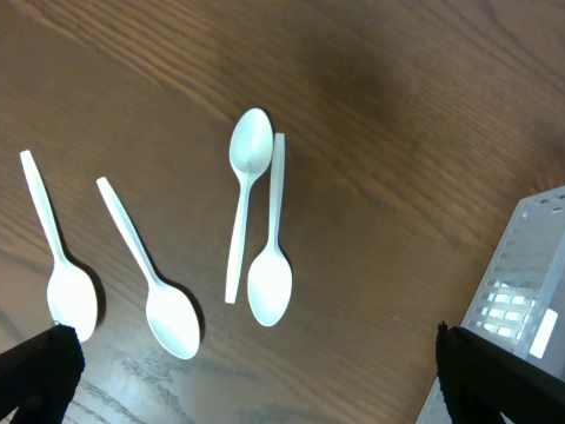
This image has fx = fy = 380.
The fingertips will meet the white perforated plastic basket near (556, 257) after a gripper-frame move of 207 mm to the right, 69 mm down and 149 mm forward.
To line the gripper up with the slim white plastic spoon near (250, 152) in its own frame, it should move 4 mm to the left and 28 mm down.
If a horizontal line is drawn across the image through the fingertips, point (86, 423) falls below it.
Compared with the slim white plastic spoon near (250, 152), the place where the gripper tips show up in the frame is lower.
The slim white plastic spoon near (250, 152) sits 333 mm from the camera.
